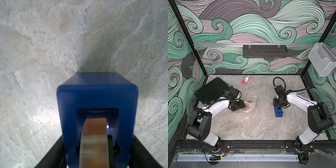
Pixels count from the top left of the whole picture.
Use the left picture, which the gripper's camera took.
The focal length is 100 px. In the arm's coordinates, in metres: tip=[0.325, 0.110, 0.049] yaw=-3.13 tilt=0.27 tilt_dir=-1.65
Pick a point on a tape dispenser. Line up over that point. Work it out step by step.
Tape dispenser: at (97, 95)
Where the gripper would land: (94, 113)
Offset right in the image: about 0.001 m
Offset up in the image: about 0.048 m
Image right, in the arm's axes = (cos(yaw), sin(yaw)) = (cos(-3.13), sin(-3.13)) = (-1.000, -0.012)
Image up, in the arm's axes = (-sin(yaw), cos(yaw)) = (0.012, -1.000)
Move = offset right * image right + offset up * image up = 0.001 * (-1.000, -0.012) + 0.048 * (0.012, -1.000) = (0.000, -0.048) m
Goal = tip + move = (0.325, 0.110) + (0.000, -0.048) = (0.325, 0.062) m
Length of the move = sqrt(0.000^2 + (-0.048)^2) = 0.048 m
Lined up before the move (within 0.02 m)? 0.048 >= 0.02, so no
